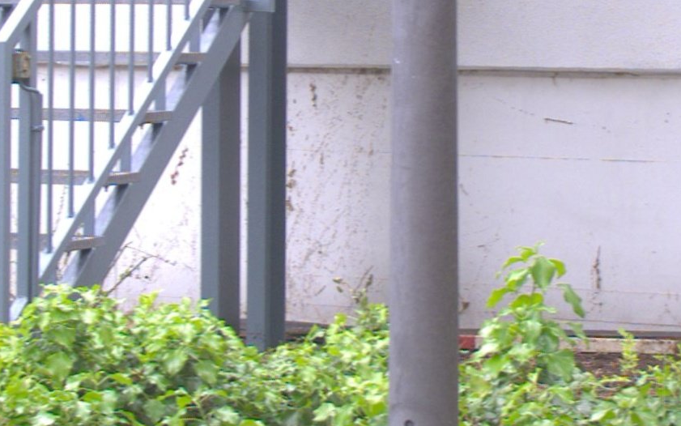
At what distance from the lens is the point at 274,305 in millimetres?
10406

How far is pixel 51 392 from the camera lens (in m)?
6.85

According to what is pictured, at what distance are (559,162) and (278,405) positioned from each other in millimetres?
3783

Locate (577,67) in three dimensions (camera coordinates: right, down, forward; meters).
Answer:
(0.92, -0.56, 10.78)

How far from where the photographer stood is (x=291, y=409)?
7228 mm

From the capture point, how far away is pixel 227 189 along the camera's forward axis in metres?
10.5

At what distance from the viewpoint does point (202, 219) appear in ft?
37.7

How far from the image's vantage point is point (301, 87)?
1051cm

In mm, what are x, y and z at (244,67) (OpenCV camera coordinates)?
(-362, -544, 10435)

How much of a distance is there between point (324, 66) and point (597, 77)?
1125 millimetres

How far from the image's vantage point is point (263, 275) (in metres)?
11.2

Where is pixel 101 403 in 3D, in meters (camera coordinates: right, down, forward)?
(-0.62, 0.49, 7.18)

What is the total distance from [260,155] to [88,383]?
14.6ft

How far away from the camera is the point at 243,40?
945 centimetres

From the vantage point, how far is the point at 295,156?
1055cm
